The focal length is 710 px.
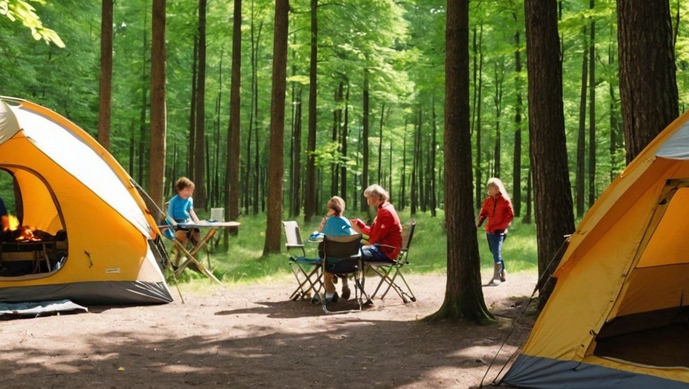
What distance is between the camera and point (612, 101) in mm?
20028

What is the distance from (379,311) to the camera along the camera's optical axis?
9.01 metres

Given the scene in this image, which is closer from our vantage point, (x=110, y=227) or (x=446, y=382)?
(x=446, y=382)

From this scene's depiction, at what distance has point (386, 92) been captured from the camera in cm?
2237

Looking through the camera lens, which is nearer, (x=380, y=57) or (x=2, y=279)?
(x=2, y=279)

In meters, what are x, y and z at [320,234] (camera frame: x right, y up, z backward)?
(-0.31, -0.51, -8.96)

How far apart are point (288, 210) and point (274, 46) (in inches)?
794

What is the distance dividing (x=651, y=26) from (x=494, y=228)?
553cm

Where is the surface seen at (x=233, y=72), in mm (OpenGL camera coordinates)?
(-2351, 2578, -14858)

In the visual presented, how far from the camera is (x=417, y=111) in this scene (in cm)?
3061

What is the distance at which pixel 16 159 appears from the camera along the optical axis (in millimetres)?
8645

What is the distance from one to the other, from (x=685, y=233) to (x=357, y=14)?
13578 millimetres

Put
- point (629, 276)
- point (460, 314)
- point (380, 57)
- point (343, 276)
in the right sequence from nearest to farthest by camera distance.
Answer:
point (629, 276)
point (460, 314)
point (343, 276)
point (380, 57)

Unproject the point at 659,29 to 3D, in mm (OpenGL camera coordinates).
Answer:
(2776, 1457, -6450)

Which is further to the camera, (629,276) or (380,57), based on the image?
(380,57)

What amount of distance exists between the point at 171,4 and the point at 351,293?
1123 cm

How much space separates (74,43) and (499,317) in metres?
15.4

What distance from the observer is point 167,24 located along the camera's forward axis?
18582 mm

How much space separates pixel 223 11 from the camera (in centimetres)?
2264

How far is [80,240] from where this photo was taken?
871 centimetres

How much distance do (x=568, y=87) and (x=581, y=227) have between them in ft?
56.1

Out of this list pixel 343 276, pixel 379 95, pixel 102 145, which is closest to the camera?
pixel 343 276

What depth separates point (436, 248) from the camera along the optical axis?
16.6 metres
